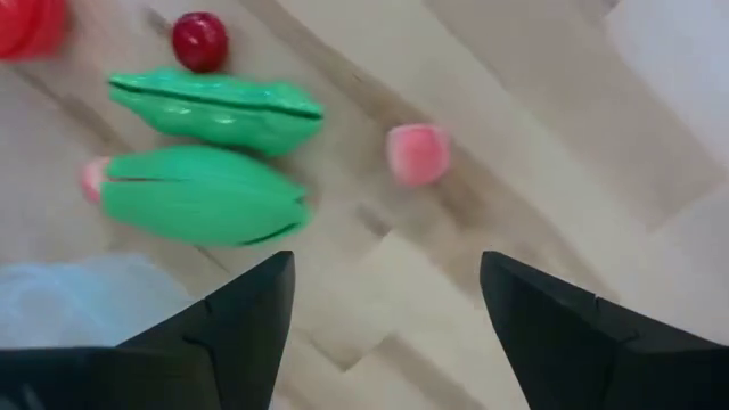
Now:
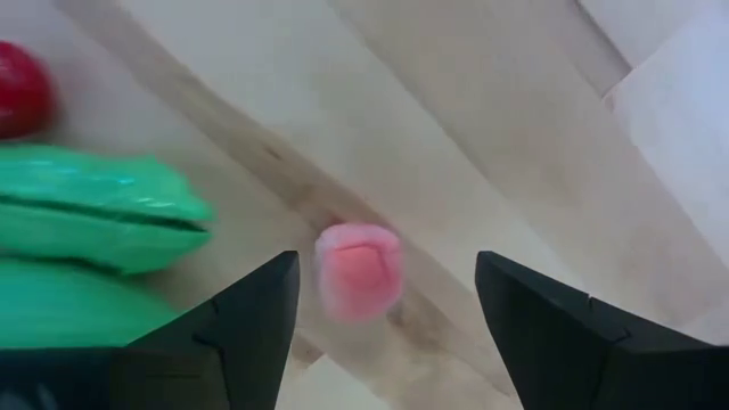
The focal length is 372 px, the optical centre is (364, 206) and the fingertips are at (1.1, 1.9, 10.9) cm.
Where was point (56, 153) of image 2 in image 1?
[231, 79]
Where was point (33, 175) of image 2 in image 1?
[218, 92]
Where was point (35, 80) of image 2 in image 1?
[219, 34]
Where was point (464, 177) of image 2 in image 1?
[494, 91]
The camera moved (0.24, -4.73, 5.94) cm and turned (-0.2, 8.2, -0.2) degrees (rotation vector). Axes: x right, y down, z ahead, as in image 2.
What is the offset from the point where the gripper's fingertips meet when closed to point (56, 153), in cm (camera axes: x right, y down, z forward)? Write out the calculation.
Match in image 1: (231, 79)
Lens distortion: small
With the camera's turn undone = (231, 79) rotated by (0.2, -8.2, 0.2) degrees = (168, 69)
Shift in x = 168 - 56 = 112 px
Pixels from centre = 168 - 364 = -196 px
Depth = (focal length * move right - pixels from centre * move ahead) / shift = (372 * 0.24 - (-196) * 5.94) / 112 = (89.28 - (-1164.24)) / 112 = 1253.52 / 112 = 11.2 cm
Right of the camera = (x - centre x) * depth / focal length = (56 - 364) * 11.2 / 372 = -9.3 cm
Down from the camera = (y - centre y) * depth / focal length = (153 - 206) * 11.2 / 372 = -1.6 cm
From the fingertips = (right, down, depth) - fingertips = (-9.3, -1.6, 11.2) - (1.1, 1.9, 10.9) = (-10.4, -3.5, 0.3) cm
Between the fingers? no
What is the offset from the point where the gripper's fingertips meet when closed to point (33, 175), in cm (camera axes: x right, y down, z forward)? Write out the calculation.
Match in image 1: (218, 92)
Lens distortion: small
With the camera's turn undone = (218, 92) rotated by (0.2, -8.2, 0.2) degrees = (153, 82)
Shift in x = 153 - 33 = 120 px
Pixels from centre = 153 - 364 = -211 px
Depth = (focal length * move right - pixels from centre * move ahead) / shift = (372 * 0.24 - (-211) * 5.94) / 120 = (89.28 - (-1253.34)) / 120 = 1342.62 / 120 = 11.2 cm
Right of the camera = (x - centre x) * depth / focal length = (33 - 364) * 11.2 / 372 = -10.0 cm
Down from the camera = (y - centre y) * depth / focal length = (175 - 206) * 11.2 / 372 = -0.9 cm
From the fingertips = (right, down, depth) - fingertips = (-10.0, -0.9, 11.2) - (1.1, 1.9, 10.9) = (-11.1, -2.8, 0.3) cm
Between the fingers? no
